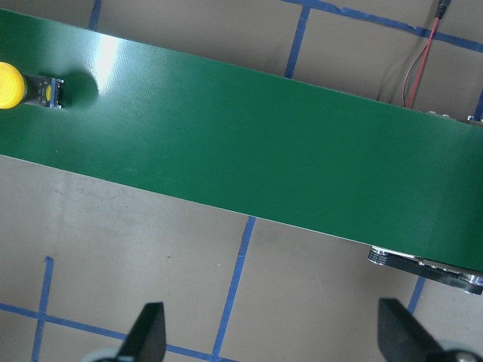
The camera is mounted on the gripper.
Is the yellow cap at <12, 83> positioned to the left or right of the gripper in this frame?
Left
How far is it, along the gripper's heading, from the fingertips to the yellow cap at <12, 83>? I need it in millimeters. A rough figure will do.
157 millimeters
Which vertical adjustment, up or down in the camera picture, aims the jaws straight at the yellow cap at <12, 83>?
Up
